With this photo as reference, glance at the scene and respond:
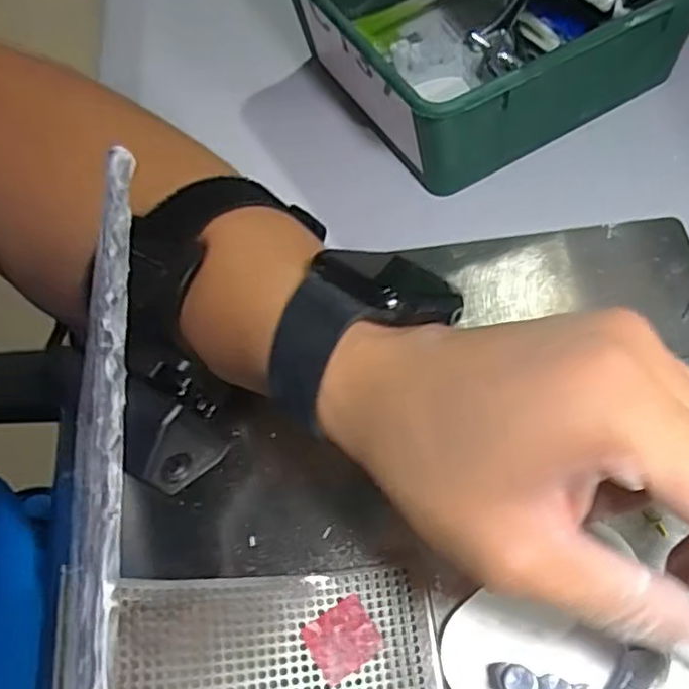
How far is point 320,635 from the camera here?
21.5 cm

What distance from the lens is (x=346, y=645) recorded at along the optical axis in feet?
0.702

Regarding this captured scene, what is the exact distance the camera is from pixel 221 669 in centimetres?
20.0

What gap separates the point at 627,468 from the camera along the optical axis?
5.12 inches

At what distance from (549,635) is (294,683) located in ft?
0.291

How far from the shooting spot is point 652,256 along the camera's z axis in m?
0.292

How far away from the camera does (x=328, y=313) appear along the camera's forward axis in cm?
19.3

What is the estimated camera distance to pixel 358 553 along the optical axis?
0.242 m

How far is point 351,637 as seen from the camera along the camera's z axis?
215mm

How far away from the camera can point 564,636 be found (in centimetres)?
20.3

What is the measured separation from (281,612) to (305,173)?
0.237m

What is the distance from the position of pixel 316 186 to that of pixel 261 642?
0.235 m

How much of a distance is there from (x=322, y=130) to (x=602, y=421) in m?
0.282

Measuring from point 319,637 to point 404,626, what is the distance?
0.098 ft

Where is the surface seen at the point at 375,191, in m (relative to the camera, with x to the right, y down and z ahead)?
(0.020, -0.076, 0.344)

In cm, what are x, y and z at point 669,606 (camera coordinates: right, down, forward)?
(8.3, 6.7, 14.2)

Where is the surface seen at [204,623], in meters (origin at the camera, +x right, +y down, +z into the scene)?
(-0.043, 0.090, 0.205)
